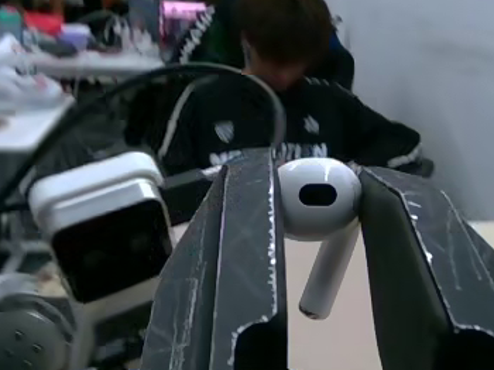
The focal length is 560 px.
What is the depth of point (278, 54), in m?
1.147
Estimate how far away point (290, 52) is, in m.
1.143
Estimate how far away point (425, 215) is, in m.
0.075
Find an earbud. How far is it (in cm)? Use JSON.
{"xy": [319, 188], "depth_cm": 9.7}
